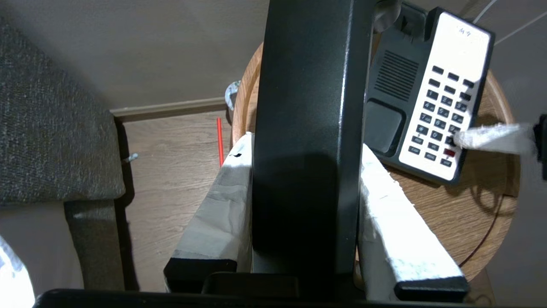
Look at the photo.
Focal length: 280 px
how far is it the spot at x=438, y=34 to the spot at x=222, y=92
[A] 62.7 cm
[B] 22.0 cm
[C] 13.0 cm
[D] 37.1 cm

A

In this picture, how far from the camera is the spot at x=70, y=182?
[A] 98.0 cm
[B] 440.0 cm
[C] 207.7 cm
[D] 46.2 cm

D

Camera distance of the spot at x=425, y=147?
[A] 33.2 cm
[B] 54.8 cm

A

